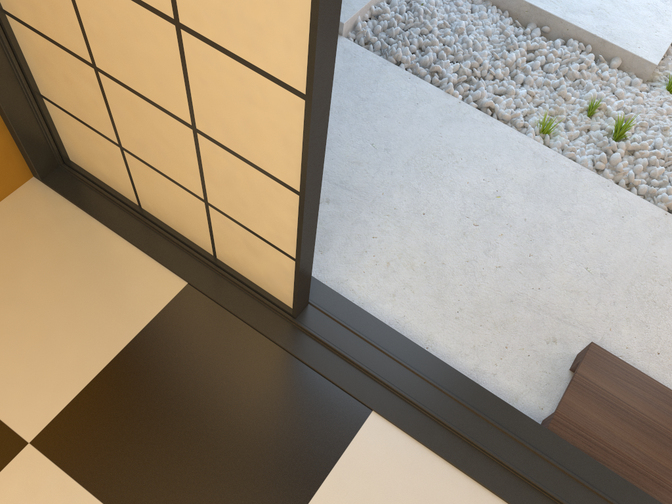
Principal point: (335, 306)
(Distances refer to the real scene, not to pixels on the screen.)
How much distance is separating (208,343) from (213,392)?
5.8 inches

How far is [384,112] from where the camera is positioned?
91.6 inches

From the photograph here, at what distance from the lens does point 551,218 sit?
7.05 ft

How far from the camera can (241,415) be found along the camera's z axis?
1.55 metres

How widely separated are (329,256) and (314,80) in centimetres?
105

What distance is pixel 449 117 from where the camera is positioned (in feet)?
7.71

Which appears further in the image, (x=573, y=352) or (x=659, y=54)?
(x=659, y=54)

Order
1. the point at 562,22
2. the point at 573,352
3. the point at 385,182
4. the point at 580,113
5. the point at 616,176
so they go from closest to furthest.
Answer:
the point at 573,352 → the point at 385,182 → the point at 616,176 → the point at 580,113 → the point at 562,22

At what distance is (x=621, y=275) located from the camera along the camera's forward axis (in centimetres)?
205

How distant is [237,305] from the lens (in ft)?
5.58

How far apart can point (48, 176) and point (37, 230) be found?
0.21 meters

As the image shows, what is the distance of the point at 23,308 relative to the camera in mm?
1638

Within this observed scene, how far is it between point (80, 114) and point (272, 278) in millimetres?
683

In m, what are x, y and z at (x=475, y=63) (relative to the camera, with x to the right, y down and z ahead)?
(0.60, -1.05, 2.50)

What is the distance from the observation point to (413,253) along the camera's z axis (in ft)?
6.61

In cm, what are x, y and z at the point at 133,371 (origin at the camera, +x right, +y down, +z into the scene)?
(-55, 18, 158)

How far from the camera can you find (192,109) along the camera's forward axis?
48.7 inches

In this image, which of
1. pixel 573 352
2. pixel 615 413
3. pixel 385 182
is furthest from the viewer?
pixel 385 182

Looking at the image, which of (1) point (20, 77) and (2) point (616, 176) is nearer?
(1) point (20, 77)

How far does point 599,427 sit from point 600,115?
57.1 inches

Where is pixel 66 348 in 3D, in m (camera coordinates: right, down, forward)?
(-0.74, 0.11, 1.60)

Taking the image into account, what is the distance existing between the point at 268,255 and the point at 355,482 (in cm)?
63

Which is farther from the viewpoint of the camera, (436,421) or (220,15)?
(436,421)
